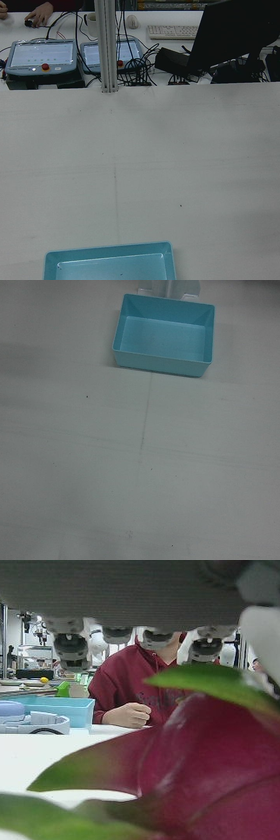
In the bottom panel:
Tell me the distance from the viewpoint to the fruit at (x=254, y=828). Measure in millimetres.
102 millimetres.
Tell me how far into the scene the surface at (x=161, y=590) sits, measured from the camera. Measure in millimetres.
94 millimetres.
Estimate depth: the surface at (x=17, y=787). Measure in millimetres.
330 millimetres.
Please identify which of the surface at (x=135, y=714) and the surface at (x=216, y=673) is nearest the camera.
The surface at (x=216, y=673).
